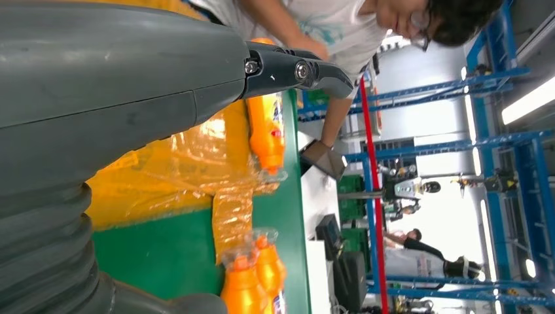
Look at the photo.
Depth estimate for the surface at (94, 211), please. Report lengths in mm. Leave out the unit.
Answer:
277
